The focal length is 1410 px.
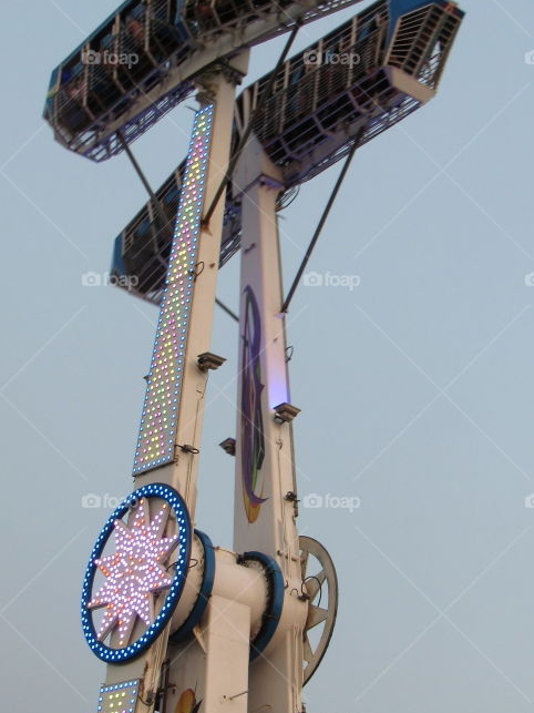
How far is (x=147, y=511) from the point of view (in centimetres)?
2234

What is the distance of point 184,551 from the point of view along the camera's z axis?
21.2m

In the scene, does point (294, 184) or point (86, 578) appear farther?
point (294, 184)

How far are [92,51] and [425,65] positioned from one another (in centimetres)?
631

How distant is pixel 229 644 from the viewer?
21931 millimetres

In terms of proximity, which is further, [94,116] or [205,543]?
[94,116]

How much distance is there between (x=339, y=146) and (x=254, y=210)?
206 centimetres

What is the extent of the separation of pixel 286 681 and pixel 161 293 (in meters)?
10.6

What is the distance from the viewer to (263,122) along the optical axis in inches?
1088

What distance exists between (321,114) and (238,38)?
7.93 ft

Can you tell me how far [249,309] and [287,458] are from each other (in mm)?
3275

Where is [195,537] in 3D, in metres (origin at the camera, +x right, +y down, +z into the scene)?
(-1.13, 2.85, 22.15)

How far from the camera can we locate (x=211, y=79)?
1018 inches

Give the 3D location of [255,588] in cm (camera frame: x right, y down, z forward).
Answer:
(-19, 377, 2278)

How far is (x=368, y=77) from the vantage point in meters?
25.8

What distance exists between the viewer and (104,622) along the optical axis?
21934 millimetres

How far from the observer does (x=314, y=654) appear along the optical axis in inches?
928

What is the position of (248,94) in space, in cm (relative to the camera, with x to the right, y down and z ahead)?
(-35, -508, 2780)

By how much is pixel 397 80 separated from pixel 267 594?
9491 mm

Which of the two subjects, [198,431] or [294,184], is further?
[294,184]

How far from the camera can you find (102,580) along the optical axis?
73.8 ft
